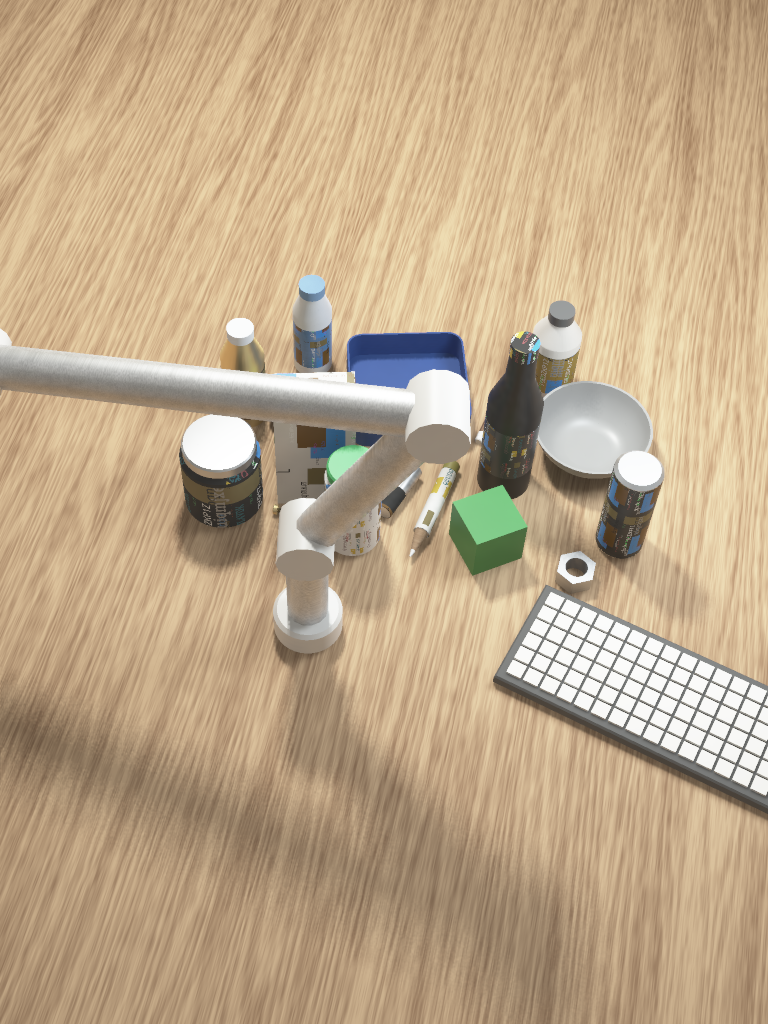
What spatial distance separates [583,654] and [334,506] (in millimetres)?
342

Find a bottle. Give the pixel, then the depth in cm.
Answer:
(512, 421), 149.6 cm

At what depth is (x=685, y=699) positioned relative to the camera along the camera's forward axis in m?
1.448

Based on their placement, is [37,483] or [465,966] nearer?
[465,966]

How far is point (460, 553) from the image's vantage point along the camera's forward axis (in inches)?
61.51

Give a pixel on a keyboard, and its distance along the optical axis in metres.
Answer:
[643, 693], 1.451 metres

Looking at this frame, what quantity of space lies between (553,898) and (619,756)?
0.547 feet

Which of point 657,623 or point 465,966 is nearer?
point 465,966

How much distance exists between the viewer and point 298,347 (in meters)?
1.675

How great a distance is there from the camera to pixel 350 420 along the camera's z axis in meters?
1.221

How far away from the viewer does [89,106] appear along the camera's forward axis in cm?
198.4

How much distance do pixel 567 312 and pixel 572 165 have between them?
1.388 feet

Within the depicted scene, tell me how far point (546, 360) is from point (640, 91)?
61.6 cm

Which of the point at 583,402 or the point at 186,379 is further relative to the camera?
the point at 583,402

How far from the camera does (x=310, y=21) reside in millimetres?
2113

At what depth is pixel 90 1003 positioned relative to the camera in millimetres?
1270

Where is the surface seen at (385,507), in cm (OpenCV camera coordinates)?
(0.2, -0.5, 157.3)

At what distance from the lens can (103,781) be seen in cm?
139.5

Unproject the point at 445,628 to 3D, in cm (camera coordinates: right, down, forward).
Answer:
(6.5, 12.4, 150.8)
